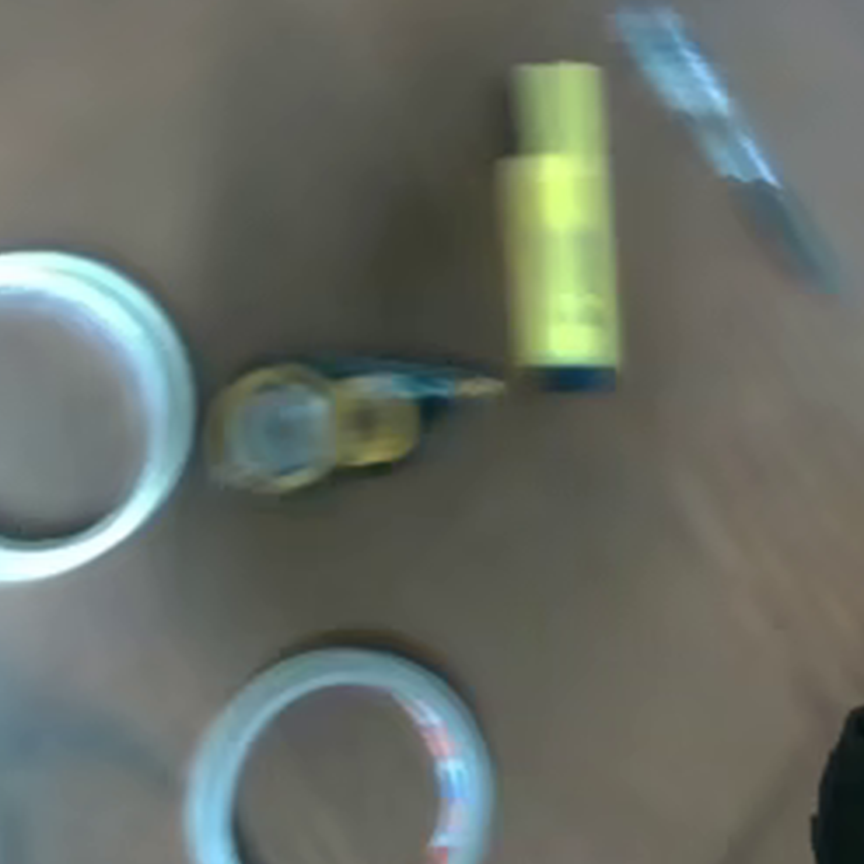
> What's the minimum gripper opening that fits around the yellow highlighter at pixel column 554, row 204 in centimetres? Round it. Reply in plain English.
Around 4 cm, I'd say.
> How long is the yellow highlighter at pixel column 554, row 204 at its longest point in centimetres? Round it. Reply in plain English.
I'd put the yellow highlighter at pixel column 554, row 204 at 12 cm.
